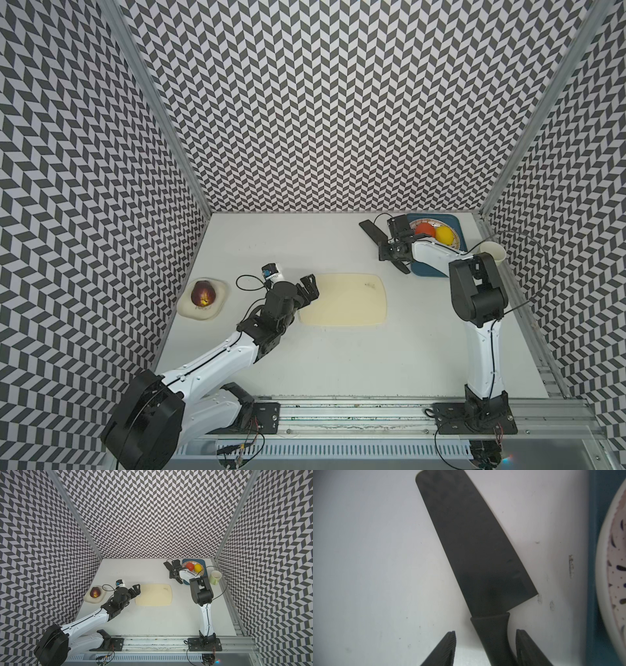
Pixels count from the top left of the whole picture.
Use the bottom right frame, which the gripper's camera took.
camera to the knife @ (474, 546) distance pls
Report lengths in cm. I'd say 12.4 centimeters.
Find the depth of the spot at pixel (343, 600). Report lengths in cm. Looks like 14.0 centimeters.
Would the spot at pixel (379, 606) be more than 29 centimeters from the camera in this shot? no
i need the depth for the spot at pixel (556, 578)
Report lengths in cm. About 10.9 centimeters from the camera.
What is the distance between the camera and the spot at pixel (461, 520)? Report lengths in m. 0.131 meters.
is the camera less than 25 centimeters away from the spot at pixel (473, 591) yes
